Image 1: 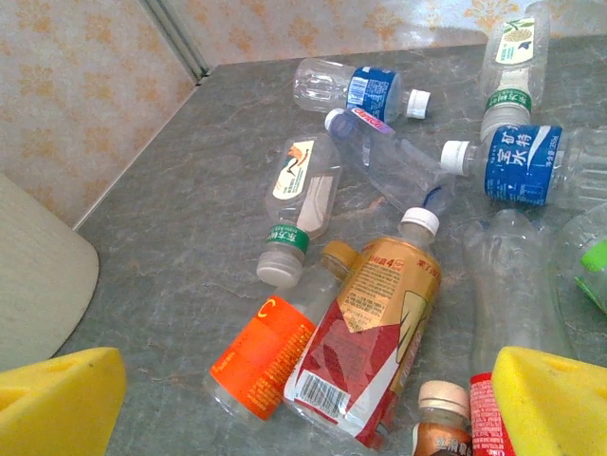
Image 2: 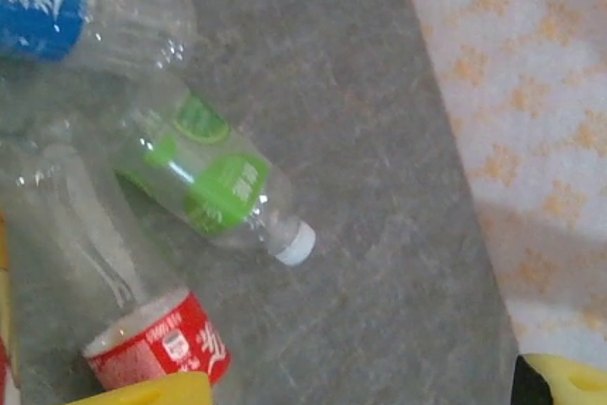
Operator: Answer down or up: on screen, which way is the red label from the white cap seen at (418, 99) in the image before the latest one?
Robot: down
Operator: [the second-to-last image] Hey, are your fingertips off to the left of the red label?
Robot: yep
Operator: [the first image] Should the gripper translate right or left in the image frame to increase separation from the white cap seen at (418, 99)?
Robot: left
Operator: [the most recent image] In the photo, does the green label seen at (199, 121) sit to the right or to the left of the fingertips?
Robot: left
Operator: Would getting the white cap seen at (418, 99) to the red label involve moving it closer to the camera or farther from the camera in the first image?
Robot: closer
